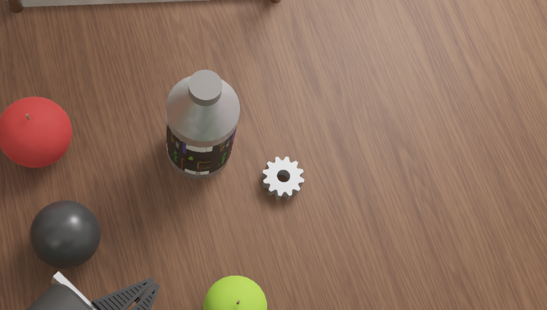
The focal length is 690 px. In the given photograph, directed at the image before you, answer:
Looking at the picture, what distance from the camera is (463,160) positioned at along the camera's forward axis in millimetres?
797

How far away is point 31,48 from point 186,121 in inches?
9.88

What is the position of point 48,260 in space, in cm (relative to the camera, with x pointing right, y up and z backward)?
(-21.1, -9.9, -64.7)

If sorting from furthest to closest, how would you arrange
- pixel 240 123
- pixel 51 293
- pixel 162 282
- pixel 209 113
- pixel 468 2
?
pixel 468 2 > pixel 240 123 > pixel 162 282 > pixel 209 113 > pixel 51 293

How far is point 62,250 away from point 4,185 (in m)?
0.124

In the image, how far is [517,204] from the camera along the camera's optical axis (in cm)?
78.6

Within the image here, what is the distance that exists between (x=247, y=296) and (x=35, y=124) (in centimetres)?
26.4

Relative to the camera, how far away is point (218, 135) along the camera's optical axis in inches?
25.43

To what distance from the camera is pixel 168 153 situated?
0.738 metres

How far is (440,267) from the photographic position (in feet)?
2.449

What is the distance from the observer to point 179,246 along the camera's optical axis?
0.716m

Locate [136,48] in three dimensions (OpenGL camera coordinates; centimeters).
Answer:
(-15.7, 12.1, -79.0)

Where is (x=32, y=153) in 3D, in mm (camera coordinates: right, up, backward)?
(-235, 2, -676)

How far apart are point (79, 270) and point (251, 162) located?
0.696 ft

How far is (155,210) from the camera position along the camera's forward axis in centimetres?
72.6

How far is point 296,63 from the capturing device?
81.2 centimetres

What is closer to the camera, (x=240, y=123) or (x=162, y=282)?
(x=162, y=282)

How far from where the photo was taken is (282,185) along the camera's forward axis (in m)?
0.737

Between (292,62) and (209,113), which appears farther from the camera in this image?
(292,62)

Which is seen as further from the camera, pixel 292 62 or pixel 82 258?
pixel 292 62

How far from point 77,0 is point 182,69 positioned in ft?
0.474

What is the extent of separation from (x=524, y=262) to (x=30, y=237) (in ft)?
1.700

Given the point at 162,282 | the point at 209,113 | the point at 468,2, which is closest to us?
the point at 209,113
